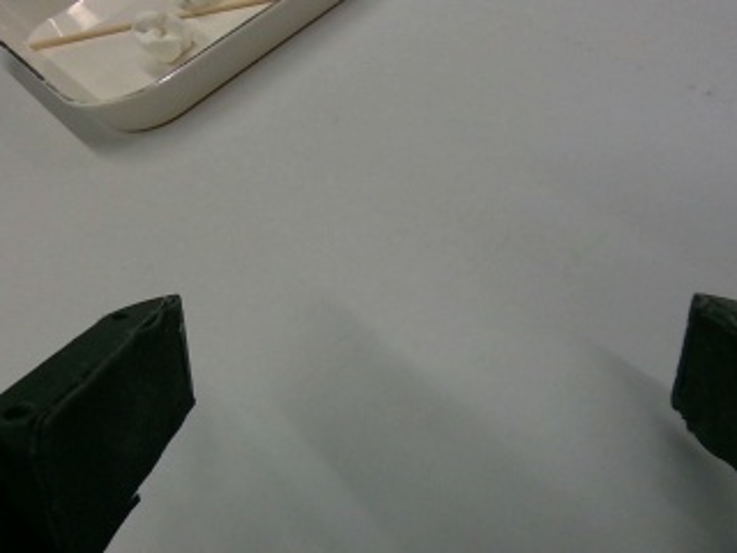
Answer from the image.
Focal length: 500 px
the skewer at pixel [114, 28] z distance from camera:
24.2cm.
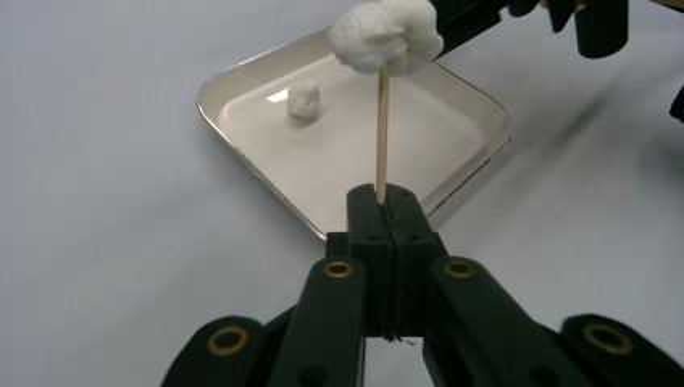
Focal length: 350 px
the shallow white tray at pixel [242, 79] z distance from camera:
22.4cm.
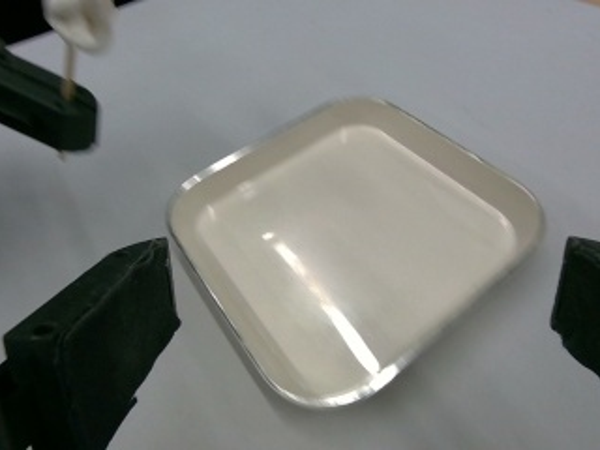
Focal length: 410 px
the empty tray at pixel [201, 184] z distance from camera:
23.7cm.
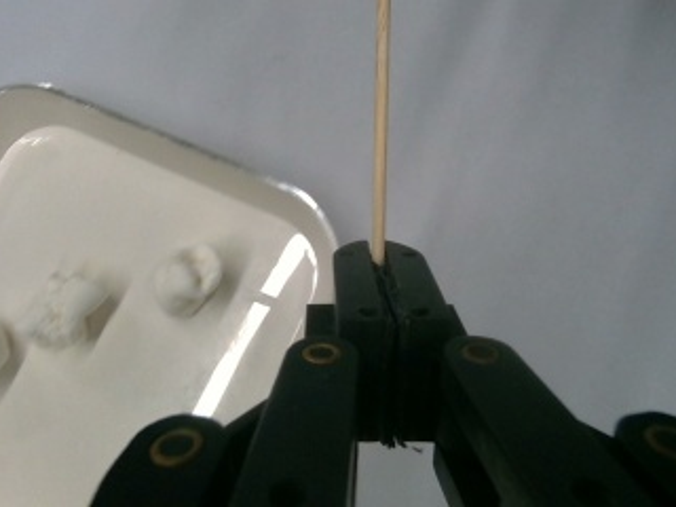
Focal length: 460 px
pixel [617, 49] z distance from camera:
16.7cm.
